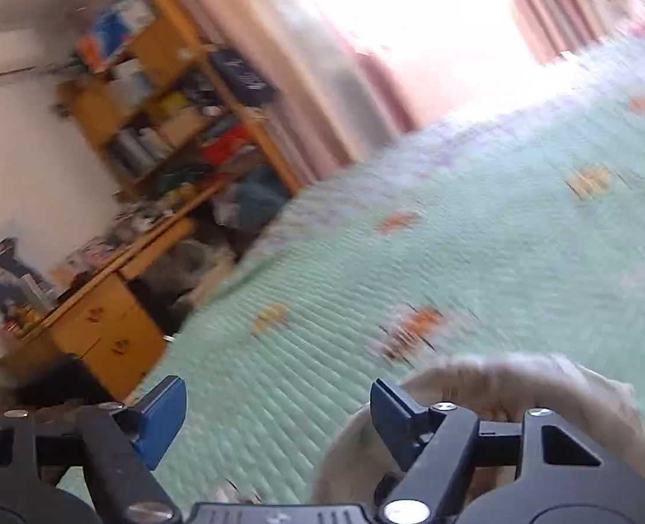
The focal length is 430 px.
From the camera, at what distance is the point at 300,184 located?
245.7cm

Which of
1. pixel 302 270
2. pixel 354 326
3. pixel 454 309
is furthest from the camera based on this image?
pixel 302 270

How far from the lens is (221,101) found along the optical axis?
2.294 meters

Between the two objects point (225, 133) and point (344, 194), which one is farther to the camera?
point (225, 133)

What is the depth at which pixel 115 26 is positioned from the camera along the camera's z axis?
210.3 centimetres

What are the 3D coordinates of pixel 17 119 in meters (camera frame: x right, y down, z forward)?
(-1.752, -0.863, 2.008)

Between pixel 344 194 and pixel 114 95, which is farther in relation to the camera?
pixel 114 95

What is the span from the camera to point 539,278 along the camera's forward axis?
43.6 centimetres

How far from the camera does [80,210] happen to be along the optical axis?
2.202 meters

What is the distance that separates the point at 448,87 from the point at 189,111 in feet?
4.881

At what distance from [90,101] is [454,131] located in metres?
2.219

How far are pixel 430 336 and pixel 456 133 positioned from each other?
37.65 inches

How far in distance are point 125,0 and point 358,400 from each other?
8.460ft

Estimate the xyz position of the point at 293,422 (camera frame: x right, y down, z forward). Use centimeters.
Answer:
(-3.1, 18.0, 46.9)

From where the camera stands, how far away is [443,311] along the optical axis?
497 millimetres

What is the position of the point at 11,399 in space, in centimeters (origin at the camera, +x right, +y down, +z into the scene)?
(-116.1, 51.1, 128.5)

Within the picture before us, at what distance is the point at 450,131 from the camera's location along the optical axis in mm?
1307

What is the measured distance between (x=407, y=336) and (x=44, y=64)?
2.918 m

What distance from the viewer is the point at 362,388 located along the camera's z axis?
456 millimetres

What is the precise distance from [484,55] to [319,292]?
211.5cm

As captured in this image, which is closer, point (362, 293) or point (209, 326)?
point (362, 293)

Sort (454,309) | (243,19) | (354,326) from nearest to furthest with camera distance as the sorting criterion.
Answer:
(454,309), (354,326), (243,19)

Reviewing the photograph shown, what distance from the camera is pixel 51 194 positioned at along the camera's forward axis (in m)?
2.061
